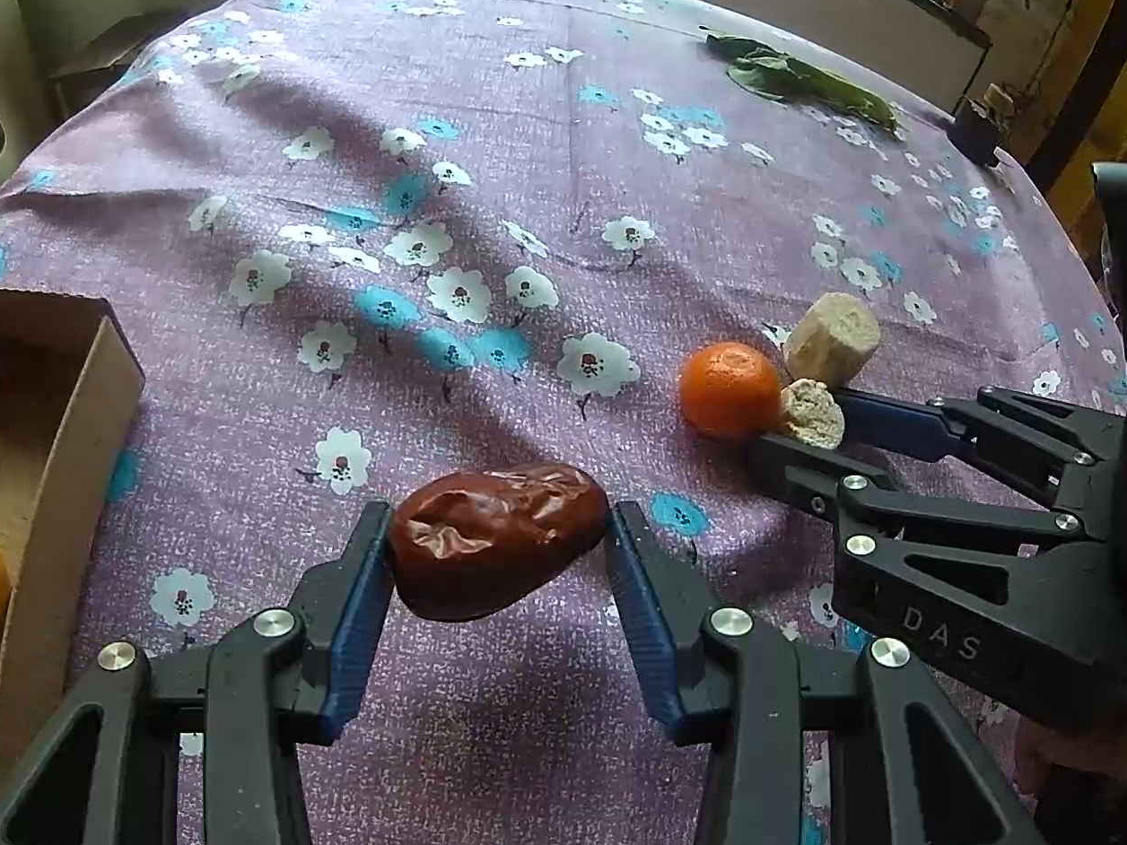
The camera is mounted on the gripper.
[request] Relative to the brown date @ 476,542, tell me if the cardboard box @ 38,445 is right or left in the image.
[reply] Left
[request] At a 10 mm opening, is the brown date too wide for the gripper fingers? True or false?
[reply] True
